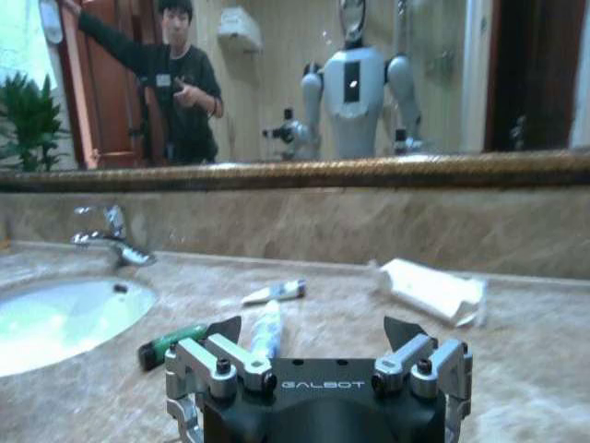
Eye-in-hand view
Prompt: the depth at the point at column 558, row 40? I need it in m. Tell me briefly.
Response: It's 1.118 metres away.

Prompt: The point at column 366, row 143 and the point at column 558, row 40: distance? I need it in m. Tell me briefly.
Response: Roughly 0.754 metres in a straight line.

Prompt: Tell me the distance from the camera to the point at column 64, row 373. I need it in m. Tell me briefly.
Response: Close to 0.406 metres.

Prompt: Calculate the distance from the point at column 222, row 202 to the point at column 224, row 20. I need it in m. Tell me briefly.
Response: Close to 2.193 metres.

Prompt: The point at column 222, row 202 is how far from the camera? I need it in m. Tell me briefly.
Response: Roughly 0.740 metres from the viewpoint.

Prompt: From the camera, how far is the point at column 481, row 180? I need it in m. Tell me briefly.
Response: It's about 0.557 metres away.

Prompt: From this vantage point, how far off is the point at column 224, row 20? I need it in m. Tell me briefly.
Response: It's about 2.492 metres away.

